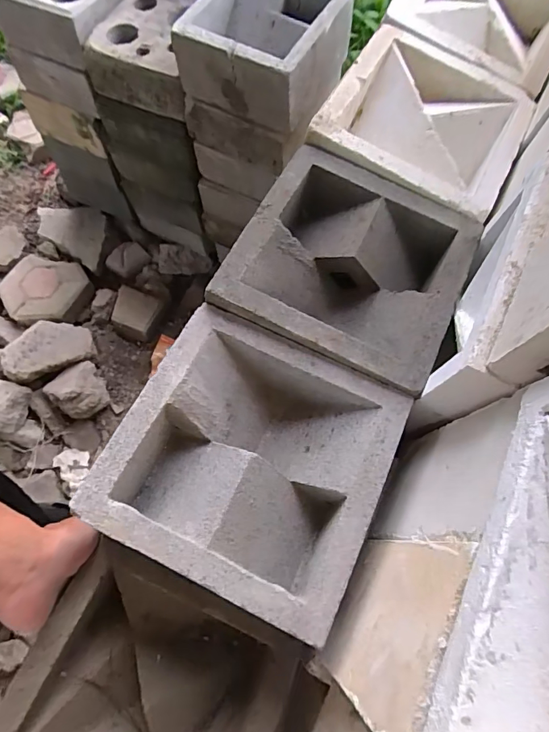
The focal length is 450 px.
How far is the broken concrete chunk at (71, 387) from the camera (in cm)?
102.7
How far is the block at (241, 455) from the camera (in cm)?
36.9
